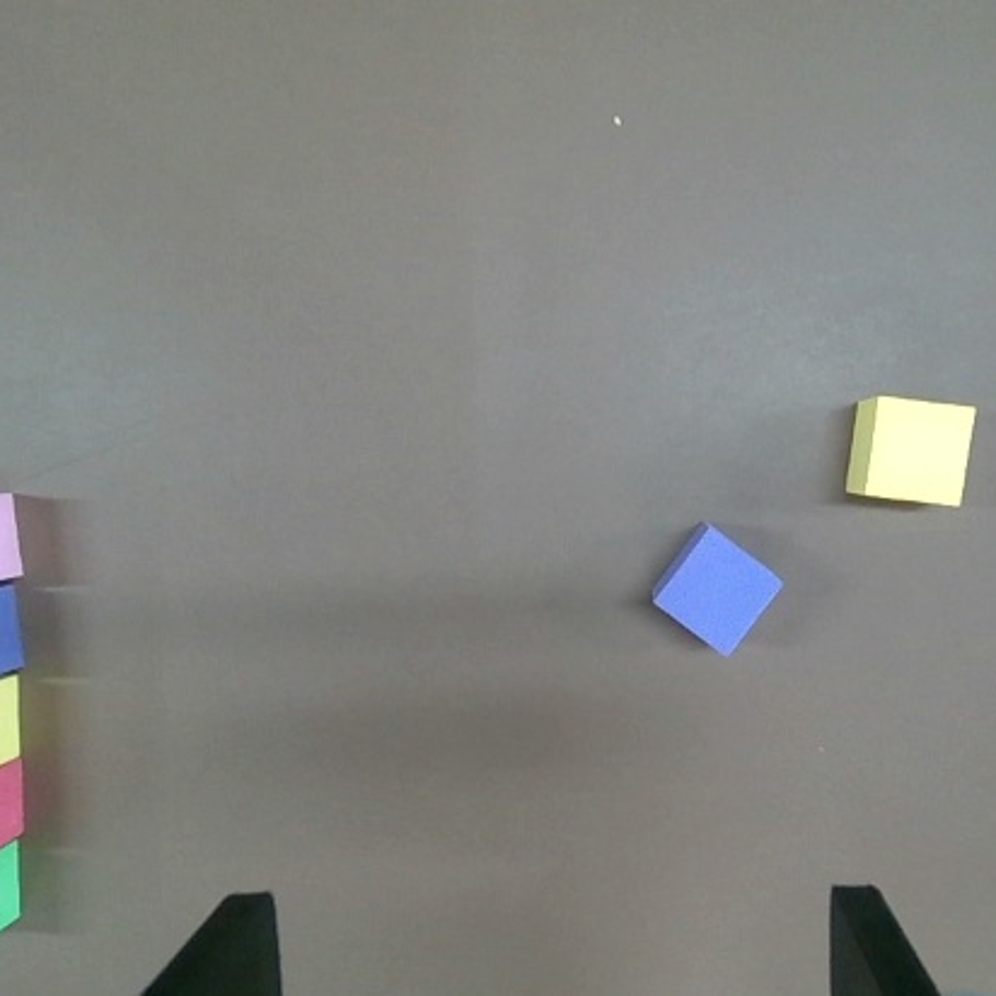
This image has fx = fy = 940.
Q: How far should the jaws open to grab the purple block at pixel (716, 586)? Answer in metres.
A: 0.064 m.
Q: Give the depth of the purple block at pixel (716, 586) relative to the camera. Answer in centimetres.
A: 59.2 cm.
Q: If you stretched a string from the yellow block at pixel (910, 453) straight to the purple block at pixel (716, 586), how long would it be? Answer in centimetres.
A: 14.5 cm.
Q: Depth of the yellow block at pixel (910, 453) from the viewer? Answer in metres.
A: 0.577 m.
